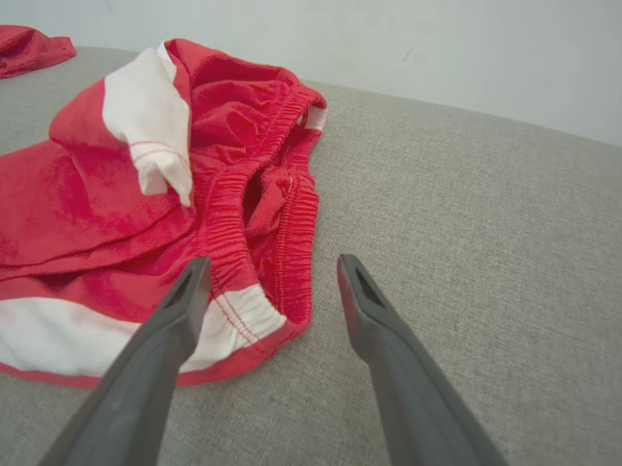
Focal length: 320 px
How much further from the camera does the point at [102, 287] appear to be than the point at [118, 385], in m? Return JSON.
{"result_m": 0.075}
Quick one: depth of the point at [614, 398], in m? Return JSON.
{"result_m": 0.126}
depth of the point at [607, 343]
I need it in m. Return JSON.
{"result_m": 0.143}
